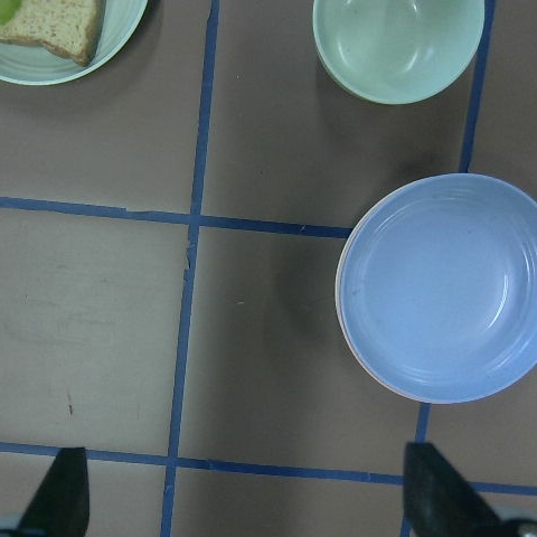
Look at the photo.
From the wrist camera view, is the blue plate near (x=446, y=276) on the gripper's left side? No.
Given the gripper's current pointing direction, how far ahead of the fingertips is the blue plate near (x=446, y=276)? Around 333 millimeters forward.
